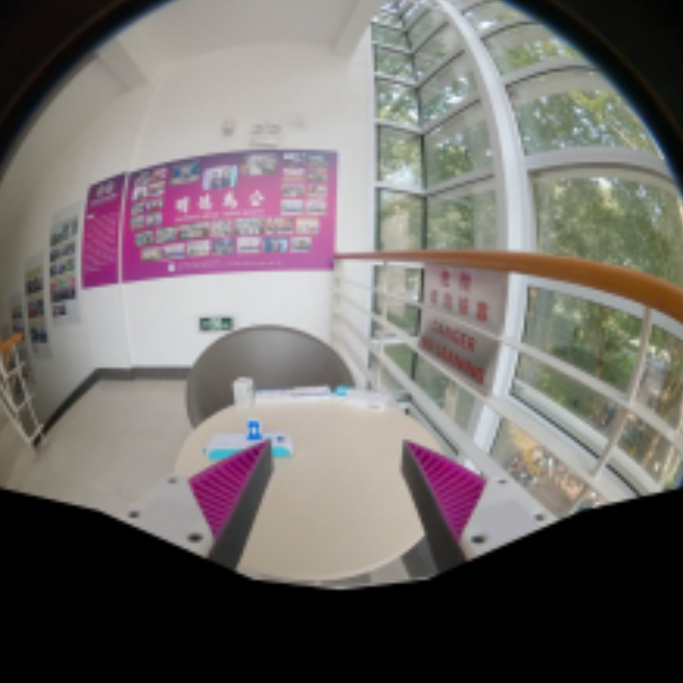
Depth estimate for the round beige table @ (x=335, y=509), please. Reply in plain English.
Maybe 0.41 meters.
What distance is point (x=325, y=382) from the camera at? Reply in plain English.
Roughly 1.37 meters from the viewpoint.
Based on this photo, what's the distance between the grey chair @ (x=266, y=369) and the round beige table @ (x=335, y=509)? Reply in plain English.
It comes to 1.04 meters.
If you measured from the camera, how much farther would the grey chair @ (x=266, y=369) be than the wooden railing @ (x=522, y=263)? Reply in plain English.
Around 0.94 meters deeper.
